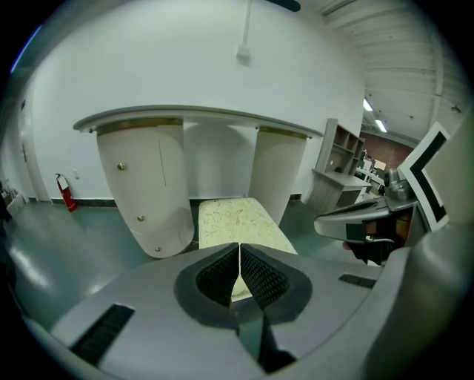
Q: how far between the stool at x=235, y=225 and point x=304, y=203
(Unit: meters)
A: 1.35 meters.
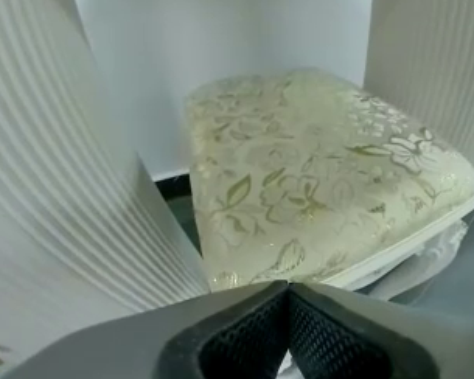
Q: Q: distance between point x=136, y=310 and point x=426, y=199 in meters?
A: 0.35 meters.
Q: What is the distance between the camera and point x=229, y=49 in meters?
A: 0.50 meters.
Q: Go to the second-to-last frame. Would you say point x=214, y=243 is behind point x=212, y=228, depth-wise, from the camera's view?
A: No.
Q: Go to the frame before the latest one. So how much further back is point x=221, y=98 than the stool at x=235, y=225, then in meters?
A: 0.32 meters.
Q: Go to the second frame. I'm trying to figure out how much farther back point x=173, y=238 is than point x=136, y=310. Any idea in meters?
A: 0.11 meters.
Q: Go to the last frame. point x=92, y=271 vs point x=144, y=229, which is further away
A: Point x=144, y=229.
